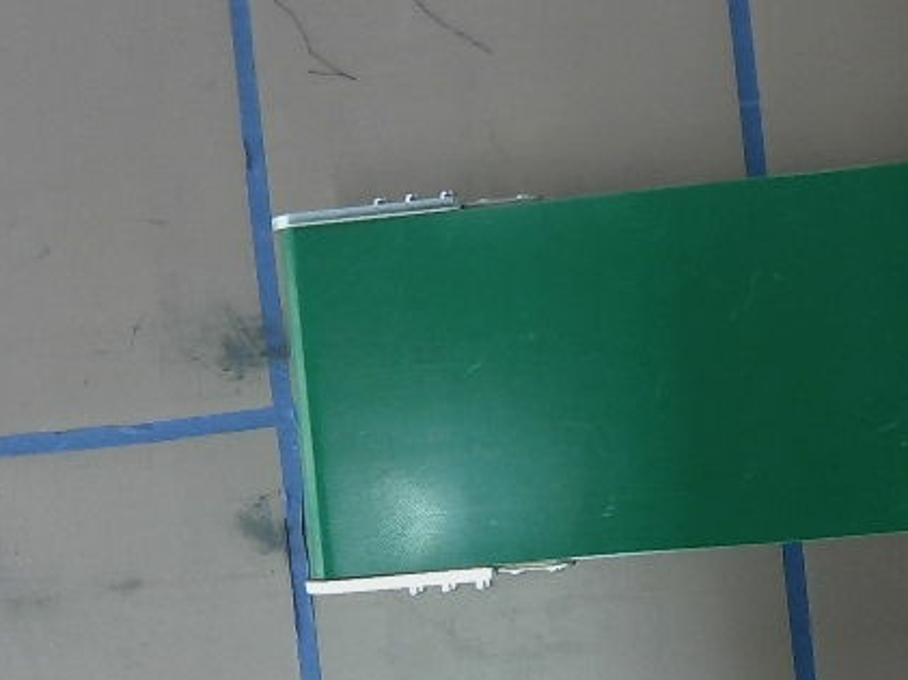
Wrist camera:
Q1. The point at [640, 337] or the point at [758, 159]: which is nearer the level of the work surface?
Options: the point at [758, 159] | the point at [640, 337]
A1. the point at [758, 159]

